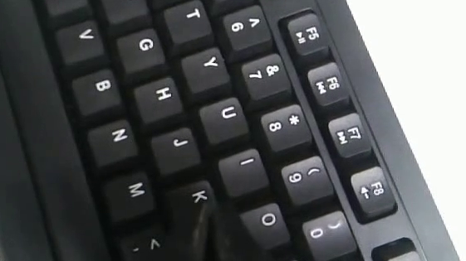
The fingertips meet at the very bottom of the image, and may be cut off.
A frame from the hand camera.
Q: Say whether the long space bar is left of the gripper. (yes/no)
A: yes
Q: With 2 centimeters more along my pointing direction, would I still be short of the long space bar? (yes/no)
A: yes
Q: Tell me whether the long space bar is above or below the gripper axis in the wrist view, and how far. Measure in centimeters.
A: Offset is 2.9 centimeters up.
